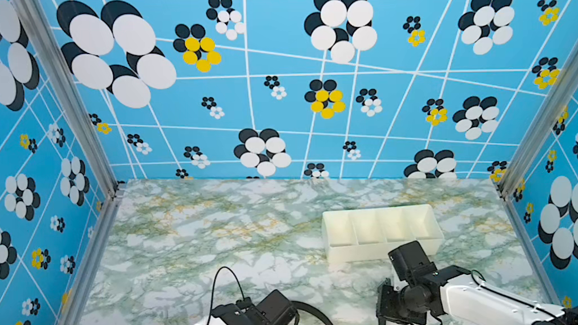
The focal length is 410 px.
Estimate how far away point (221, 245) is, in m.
1.097
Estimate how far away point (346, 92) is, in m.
1.031
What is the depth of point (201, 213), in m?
1.167
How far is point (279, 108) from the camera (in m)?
1.067
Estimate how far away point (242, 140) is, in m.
1.156
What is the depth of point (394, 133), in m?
1.131
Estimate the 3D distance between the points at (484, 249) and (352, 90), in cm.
53.7
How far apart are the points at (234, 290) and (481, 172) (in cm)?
80.2
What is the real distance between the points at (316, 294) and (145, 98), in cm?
65.0
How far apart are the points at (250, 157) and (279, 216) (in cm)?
19.0
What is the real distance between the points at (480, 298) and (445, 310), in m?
0.085
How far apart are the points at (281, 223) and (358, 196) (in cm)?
24.8
